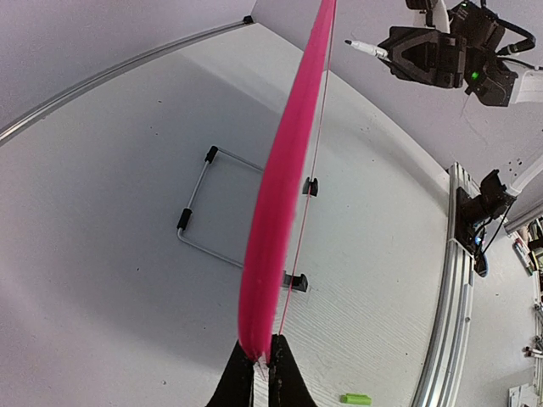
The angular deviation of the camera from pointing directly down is 38 degrees.
